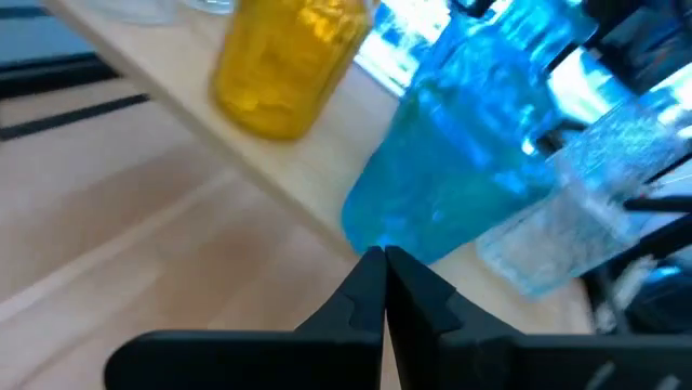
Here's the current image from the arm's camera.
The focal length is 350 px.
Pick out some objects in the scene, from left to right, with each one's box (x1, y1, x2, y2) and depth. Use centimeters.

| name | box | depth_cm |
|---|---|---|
| yellow glass jar | [212, 0, 378, 139] | 15.7 |
| blue glass jar | [342, 17, 560, 263] | 13.7 |

